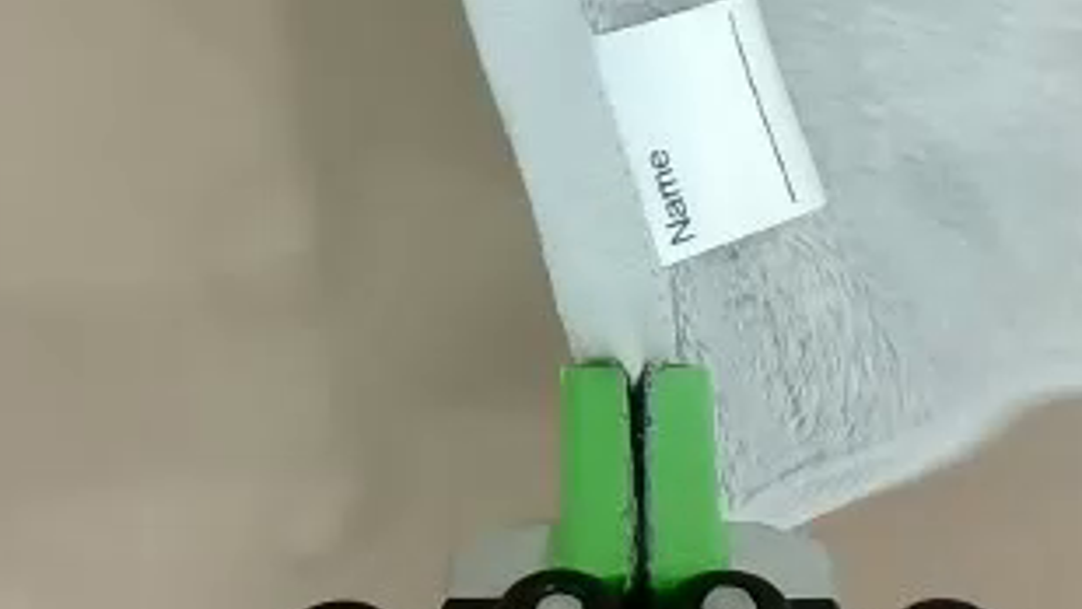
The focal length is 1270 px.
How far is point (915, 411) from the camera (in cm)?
21.5
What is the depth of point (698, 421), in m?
0.13
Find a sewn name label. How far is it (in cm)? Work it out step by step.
Position in the image: (712, 176)
Edges: (674, 14), (744, 238)
Apparent span = √((744 - 674)² + (238 - 14)²) = 235 px
True span ≈ 3.5 cm
Distance from the camera = focal length · true span / apparent span = 1270 · 3.5 / 235 = 18.9 cm
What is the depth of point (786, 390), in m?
0.20
